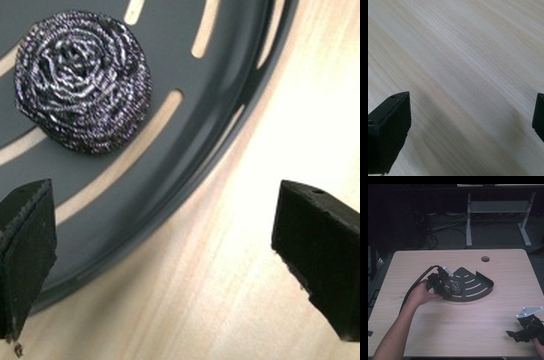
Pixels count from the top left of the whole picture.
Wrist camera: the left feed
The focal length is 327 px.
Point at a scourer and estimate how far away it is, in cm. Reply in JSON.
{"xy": [83, 81], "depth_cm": 12.9}
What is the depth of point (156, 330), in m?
0.162
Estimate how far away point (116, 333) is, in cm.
16.0
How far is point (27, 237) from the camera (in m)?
0.080
